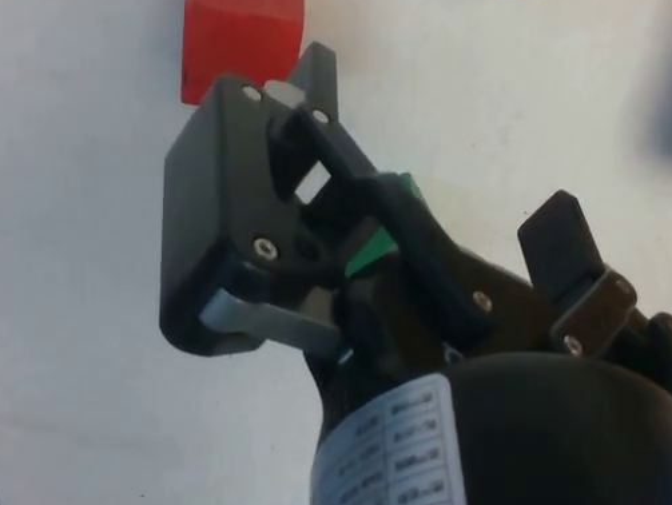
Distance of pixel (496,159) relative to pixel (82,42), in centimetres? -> Roughly 22.5 cm.
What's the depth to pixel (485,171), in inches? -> The depth is 18.1 in.
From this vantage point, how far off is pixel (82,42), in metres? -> Depth: 0.396 m.
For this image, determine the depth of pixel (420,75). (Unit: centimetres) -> 41.5 cm, roughly.
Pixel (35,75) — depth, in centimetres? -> Somewhere near 40.8 cm.
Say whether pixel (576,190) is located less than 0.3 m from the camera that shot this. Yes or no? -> No.
